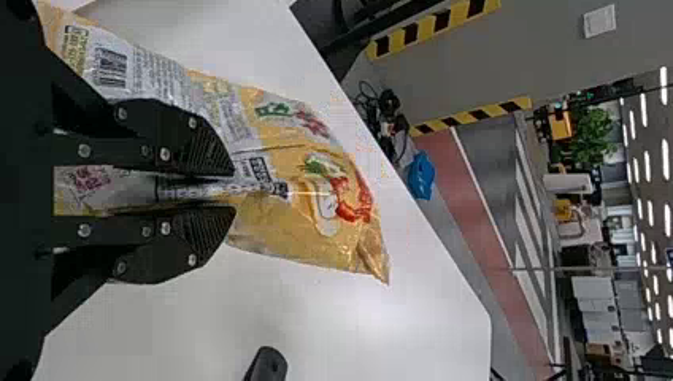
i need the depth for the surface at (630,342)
962 cm
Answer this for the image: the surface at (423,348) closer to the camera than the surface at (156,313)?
no
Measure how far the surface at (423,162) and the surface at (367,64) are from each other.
78 cm
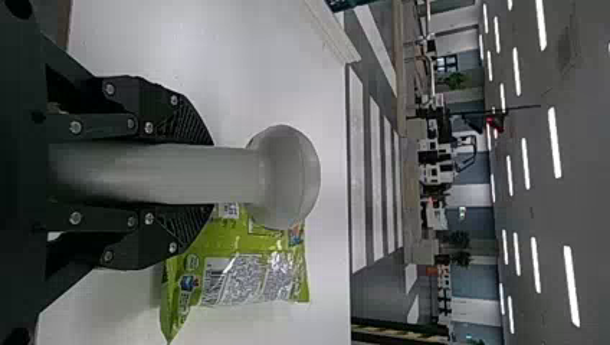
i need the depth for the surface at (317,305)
55 cm
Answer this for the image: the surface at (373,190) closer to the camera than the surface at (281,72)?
no
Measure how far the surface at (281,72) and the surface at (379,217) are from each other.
418 cm
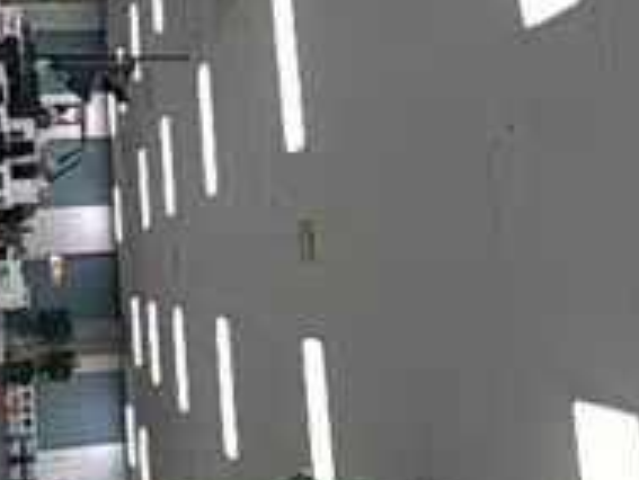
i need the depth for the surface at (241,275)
615 cm
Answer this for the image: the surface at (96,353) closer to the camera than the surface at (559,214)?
no
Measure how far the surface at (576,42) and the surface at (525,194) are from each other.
54 cm
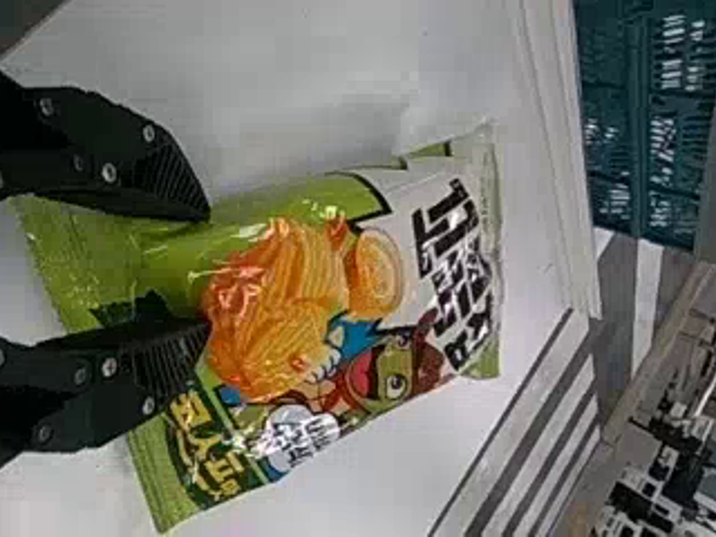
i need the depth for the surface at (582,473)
569 cm
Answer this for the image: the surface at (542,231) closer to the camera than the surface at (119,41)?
no
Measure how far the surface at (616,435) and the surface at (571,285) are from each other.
620 cm
